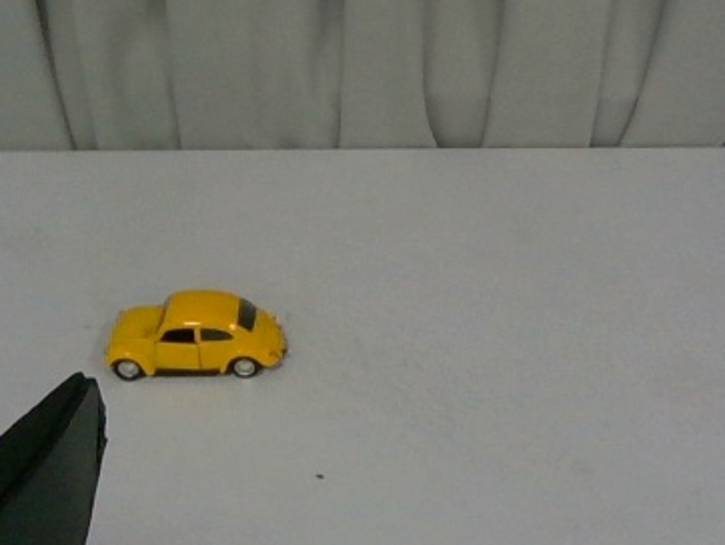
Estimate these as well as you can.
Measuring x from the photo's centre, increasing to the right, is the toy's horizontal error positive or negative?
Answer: negative
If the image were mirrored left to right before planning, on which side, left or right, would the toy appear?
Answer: right
